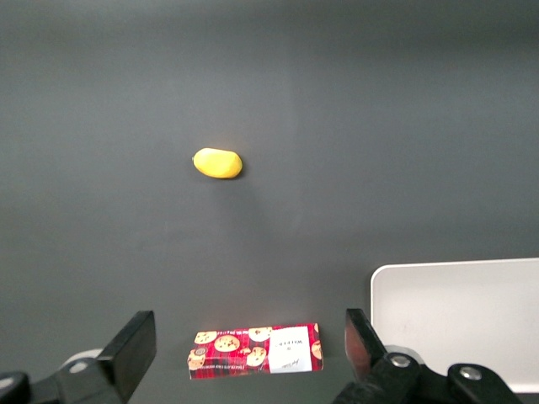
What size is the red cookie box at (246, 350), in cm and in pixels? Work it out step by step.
Real size ≈ 23.5 cm
Endpoints: (188, 355), (320, 346)
Size in the image = √((320 - 188)² + (355 - 346)²) = 132 px
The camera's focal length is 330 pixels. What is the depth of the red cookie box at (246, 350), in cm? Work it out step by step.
Depth = focal length · real size / size in the image = 330 · 23.5 / 132 = 58.8 cm
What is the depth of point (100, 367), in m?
0.10
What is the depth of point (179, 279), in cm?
63.4
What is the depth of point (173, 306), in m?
0.64
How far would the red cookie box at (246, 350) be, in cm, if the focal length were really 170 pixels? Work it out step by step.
Depth = focal length · real size / size in the image = 170 · 23.5 / 132 = 30.3 cm
